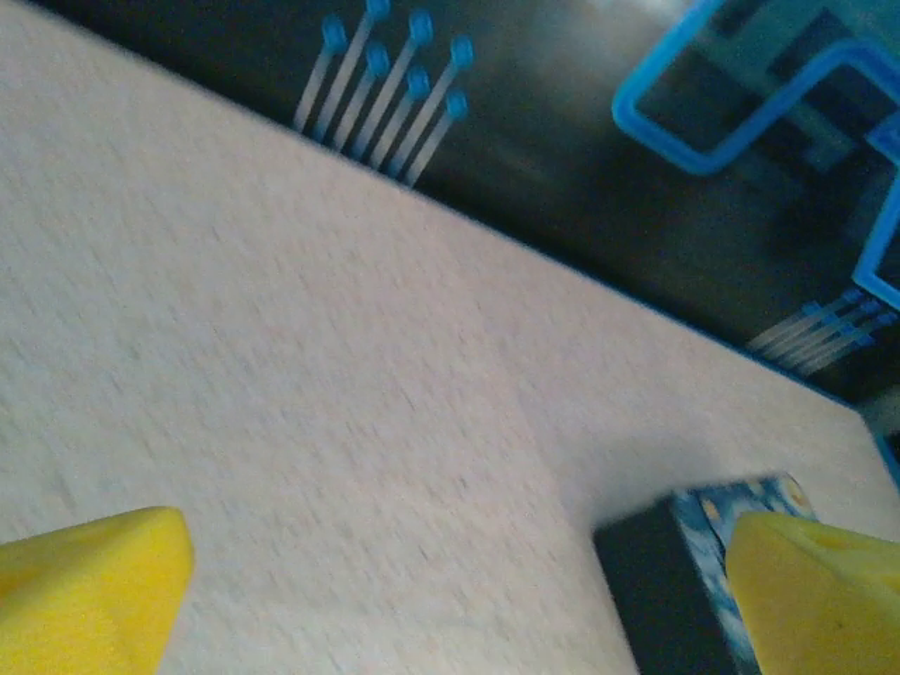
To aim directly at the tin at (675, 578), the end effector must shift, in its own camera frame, down.
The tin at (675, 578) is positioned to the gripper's right.
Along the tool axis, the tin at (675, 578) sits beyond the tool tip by 16.6cm.
